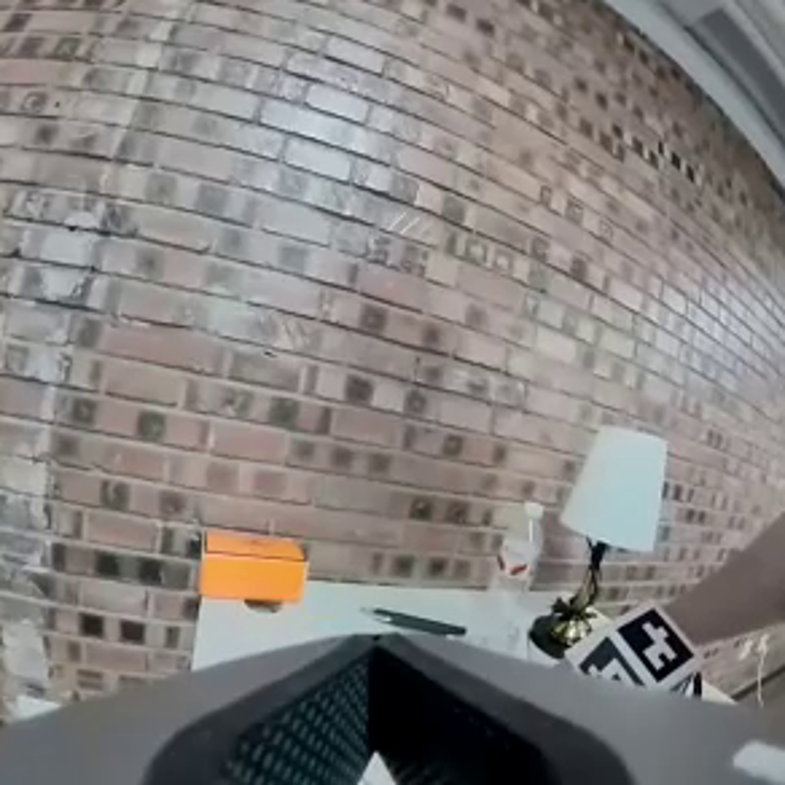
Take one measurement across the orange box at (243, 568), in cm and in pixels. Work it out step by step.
True size ≈ 14.9 cm
Edge pixels: (203, 563), (307, 576)
Size in the image = √((307 − 203)² + (576 − 563)²) = 105 px
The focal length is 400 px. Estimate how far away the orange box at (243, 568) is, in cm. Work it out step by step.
Depth = focal length × true size ÷ size in the image = 400 × 14.9 ÷ 105 = 56.8 cm
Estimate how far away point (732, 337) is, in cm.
95.5
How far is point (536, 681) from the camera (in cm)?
7.7
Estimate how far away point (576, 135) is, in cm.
70.7
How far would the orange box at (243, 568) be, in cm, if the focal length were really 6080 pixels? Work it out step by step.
Depth = focal length × true size ÷ size in the image = 6080 × 14.9 ÷ 105 = 862.8 cm
